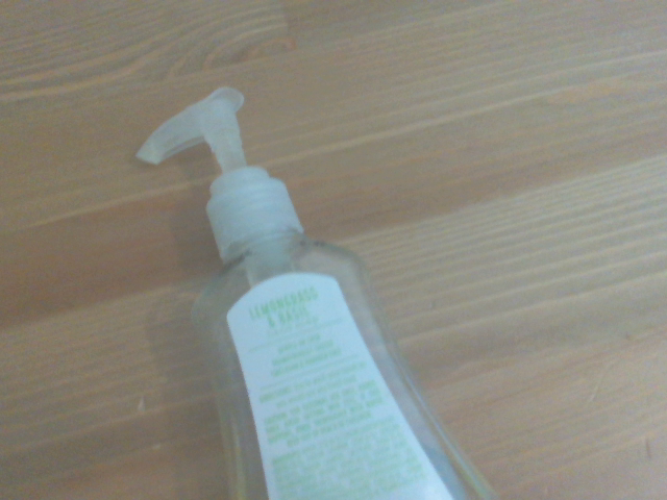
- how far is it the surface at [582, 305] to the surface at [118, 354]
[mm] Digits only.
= 170
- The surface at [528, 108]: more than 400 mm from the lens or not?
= no
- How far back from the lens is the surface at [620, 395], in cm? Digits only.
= 22.2
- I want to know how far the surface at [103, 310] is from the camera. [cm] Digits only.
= 23.4
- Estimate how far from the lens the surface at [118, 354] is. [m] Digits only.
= 0.228
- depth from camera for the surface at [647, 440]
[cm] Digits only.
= 21.8
